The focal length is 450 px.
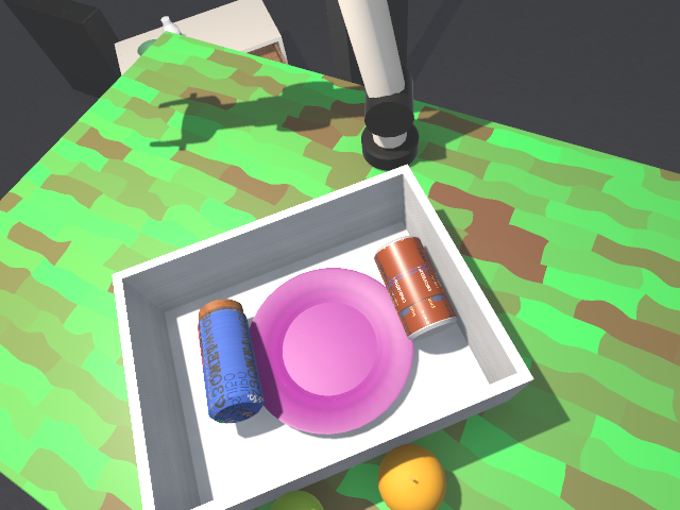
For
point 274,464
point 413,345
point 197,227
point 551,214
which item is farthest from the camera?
point 197,227

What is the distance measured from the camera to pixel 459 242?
663mm

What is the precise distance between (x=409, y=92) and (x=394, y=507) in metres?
0.524

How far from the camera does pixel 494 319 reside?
482mm

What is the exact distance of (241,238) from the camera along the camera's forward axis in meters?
0.577

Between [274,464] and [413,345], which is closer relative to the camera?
[274,464]

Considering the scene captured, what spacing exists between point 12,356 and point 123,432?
0.224 metres

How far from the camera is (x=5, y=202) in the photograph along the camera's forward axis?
800 millimetres

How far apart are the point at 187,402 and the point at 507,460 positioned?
40.4 centimetres

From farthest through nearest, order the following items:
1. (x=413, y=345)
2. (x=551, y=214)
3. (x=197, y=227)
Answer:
(x=197, y=227)
(x=551, y=214)
(x=413, y=345)

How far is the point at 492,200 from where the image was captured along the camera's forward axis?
69.1 centimetres

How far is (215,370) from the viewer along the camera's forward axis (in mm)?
525

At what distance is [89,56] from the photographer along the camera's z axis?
1.993 meters

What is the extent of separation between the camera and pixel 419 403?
562mm

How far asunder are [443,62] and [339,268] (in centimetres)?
185.9

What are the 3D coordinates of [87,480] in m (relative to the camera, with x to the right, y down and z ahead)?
(-0.316, 0.283, 0.565)

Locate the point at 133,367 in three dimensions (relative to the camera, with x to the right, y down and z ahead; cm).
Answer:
(-23.0, 12.5, 50.2)

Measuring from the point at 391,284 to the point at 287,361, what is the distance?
0.573 ft

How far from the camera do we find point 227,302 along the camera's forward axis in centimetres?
58.8

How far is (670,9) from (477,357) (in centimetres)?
250.0

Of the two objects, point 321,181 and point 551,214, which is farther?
point 321,181

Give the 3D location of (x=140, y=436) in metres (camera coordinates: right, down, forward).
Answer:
(-0.205, 0.187, 0.465)
